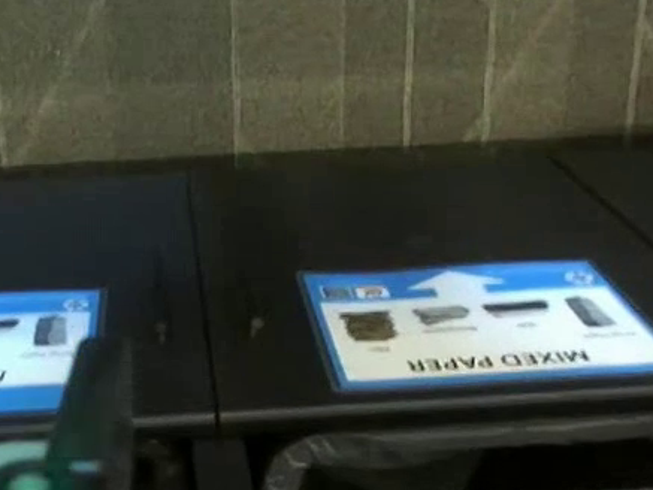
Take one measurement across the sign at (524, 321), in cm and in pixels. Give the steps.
Real size ≈ 27.4 cm
Opposite edges: (320, 333), (639, 315)
Size in pixels = √((639 - 320)² + (333 - 315)²) = 320 px
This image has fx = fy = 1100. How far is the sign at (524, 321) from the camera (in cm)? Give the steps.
Distance = focal length × real size / size in pixels = 1100 × 27.4 / 320 = 94.2 cm
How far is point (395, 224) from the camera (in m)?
1.156
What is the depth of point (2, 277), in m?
1.085
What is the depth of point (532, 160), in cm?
133.0
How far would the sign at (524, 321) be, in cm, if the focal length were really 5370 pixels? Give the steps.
Distance = focal length × real size / size in pixels = 5370 × 27.4 / 320 = 459.8 cm
